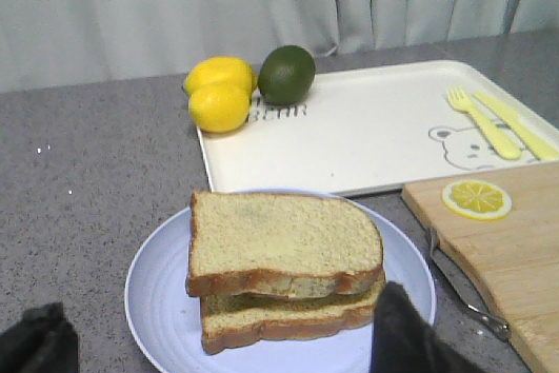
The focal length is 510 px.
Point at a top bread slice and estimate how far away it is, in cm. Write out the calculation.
Location: (290, 247)
Edge pixels: (191, 242), (382, 249)
Apparent span = √((382 - 191)² + (249 - 242)²) = 191 px
Actual span ≈ 13.7 cm
Distance = focal length · actual span / apparent span = 510 · 13.7 / 191 = 36.6 cm
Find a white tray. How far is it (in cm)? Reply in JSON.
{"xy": [372, 131], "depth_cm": 59.3}
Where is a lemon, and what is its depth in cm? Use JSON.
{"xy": [477, 199], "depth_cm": 45.6}
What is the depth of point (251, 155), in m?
0.57
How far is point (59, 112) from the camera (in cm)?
68.0
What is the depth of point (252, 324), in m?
0.36
